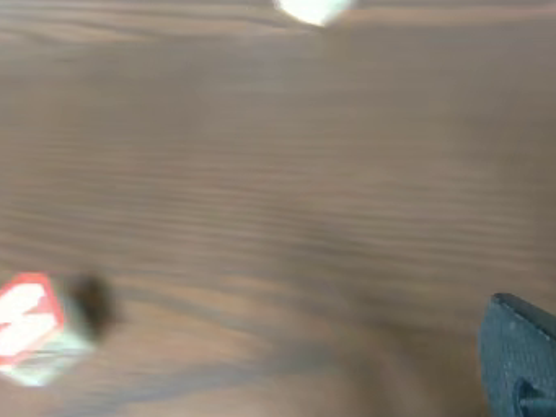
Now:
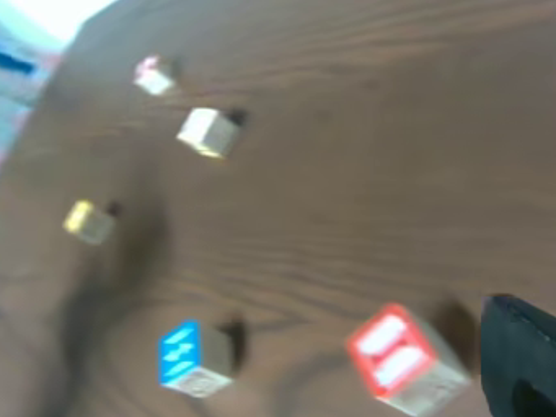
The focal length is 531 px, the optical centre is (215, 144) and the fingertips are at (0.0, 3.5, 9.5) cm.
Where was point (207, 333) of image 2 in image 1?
out of view
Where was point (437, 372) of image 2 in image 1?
[60, 339]
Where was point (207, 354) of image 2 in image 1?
out of view
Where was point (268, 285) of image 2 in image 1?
out of view
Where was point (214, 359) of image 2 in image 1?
out of view
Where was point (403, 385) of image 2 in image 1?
[23, 354]
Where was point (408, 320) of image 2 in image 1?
[47, 290]
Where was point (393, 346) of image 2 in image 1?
[22, 315]
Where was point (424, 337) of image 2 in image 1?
[60, 307]
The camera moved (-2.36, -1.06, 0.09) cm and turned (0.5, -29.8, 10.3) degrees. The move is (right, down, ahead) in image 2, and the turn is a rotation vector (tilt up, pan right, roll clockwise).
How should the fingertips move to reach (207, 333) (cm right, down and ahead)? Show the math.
Same point in image 1: out of view, so can't triangulate
Depth by eye ≈ 31.5 cm
Right of the camera = (x − centre x) × depth / focal length = (207 − 215) × 31.5 / 531 = -0.5 cm
Down from the camera = (y − centre y) × depth / focal length = (333 − 144) × 31.5 / 531 = 11.2 cm
From the fingertips = (right, down, depth) − fingertips = (-0.5, 11.2, 31.5) − (0.0, 3.5, 9.5) = (-0.5, 7.7, 22.0) cm
Between the fingers? no
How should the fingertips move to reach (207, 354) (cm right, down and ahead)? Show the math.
Same point in image 1: out of view, so can't triangulate
Depth by eye ≈ 30.4 cm
Right of the camera = (x − centre x) × depth / focal length = (207 − 215) × 30.4 / 531 = -0.5 cm
Down from the camera = (y − centre y) × depth / focal length = (354 − 144) × 30.4 / 531 = 12.0 cm
From the fingertips = (right, down, depth) − fingertips = (-0.5, 12.0, 30.4) − (0.0, 3.5, 9.5) = (-0.5, 8.5, 20.9) cm
Between the fingers? no
